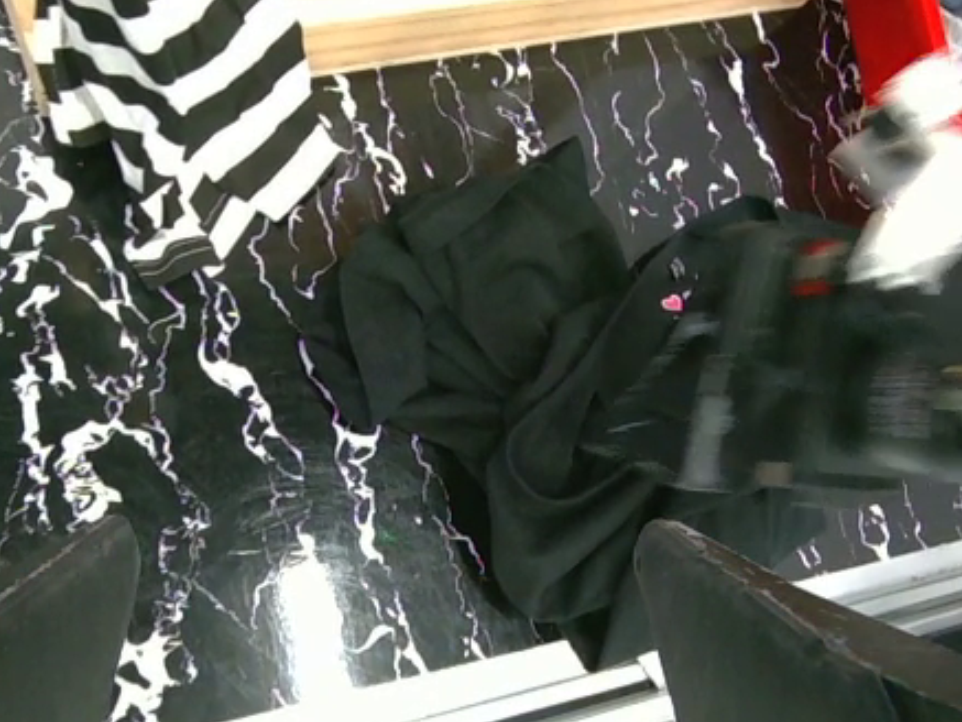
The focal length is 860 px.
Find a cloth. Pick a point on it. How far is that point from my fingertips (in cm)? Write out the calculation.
Where the fingertips would meet: at (395, 542), depth ≈ 14.9 cm
Cloth: at (205, 152), depth ≈ 47.0 cm
Ahead = object depth - fingertip depth = 47.0 - 14.9 = 32.1 cm
Right of the fingertips ≈ -10.8 cm
Down from the fingertips ≈ -17.2 cm
Total distance = √(ahead² + right² + down²) = √(32.1² + (-10.8)² + (-17.2)²) = 38.0 cm
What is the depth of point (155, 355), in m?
0.451
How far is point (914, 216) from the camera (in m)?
0.308
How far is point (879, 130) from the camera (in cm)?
32.2
